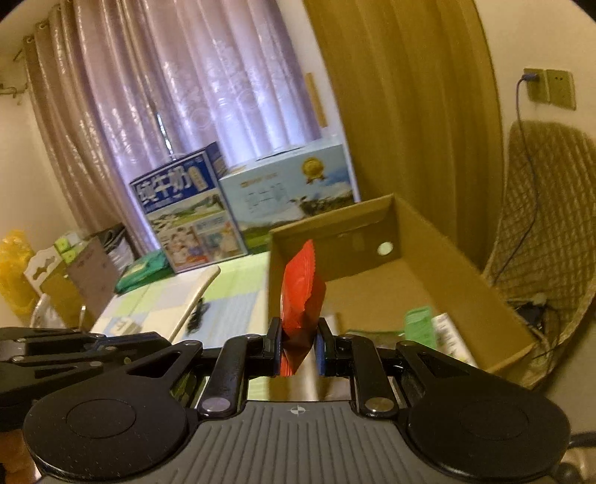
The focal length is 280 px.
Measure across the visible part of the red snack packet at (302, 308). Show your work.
Real size ≈ 1.8 cm
Endpoints: (281, 306), (320, 310)
Size in the image = √((320 − 281)² + (310 − 306)²) = 39 px
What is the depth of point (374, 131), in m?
0.635
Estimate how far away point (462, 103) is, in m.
0.581
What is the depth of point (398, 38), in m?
0.500
